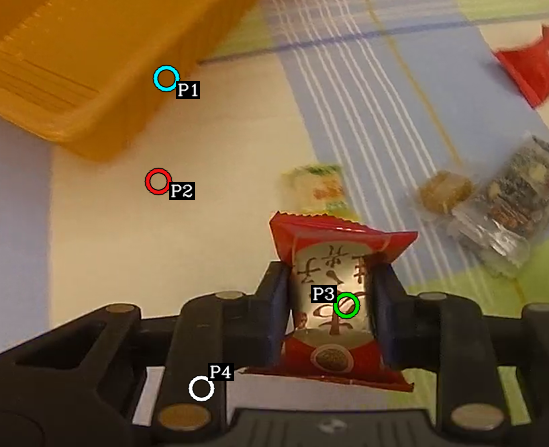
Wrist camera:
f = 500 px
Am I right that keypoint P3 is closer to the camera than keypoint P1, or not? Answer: Yes.
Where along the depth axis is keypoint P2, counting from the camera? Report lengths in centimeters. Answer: 25.9
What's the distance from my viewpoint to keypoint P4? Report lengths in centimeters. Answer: 7.3
